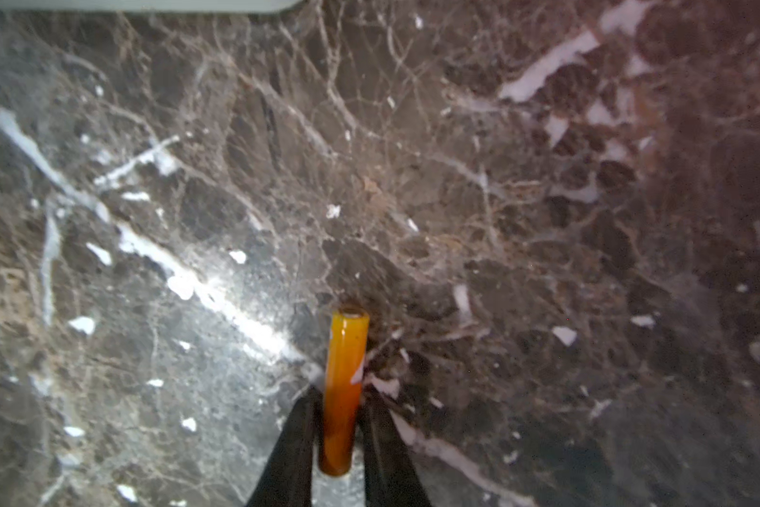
Prompt: In the image from the wrist camera, what shift lines the gripper up on the thin orange cylindrical battery at (x=351, y=319)?
a: 5 mm right; 29 mm down b: 5 mm right; 29 mm up
Response: b: 5 mm right; 29 mm up

Prompt: How far forward is the thin orange cylindrical battery at (x=351, y=319), measured from the fingertips along where the gripper points?
Response: 6 mm.

